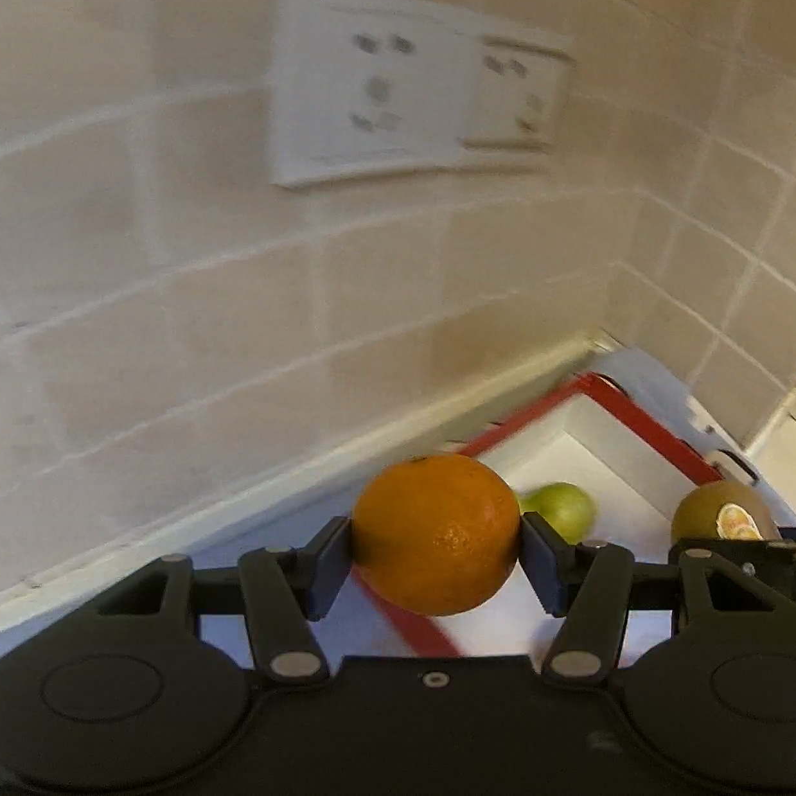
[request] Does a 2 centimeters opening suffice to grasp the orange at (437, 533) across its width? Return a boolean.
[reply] False
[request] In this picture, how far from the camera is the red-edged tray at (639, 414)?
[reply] 33.1 centimeters
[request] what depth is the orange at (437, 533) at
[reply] 13.0 centimeters
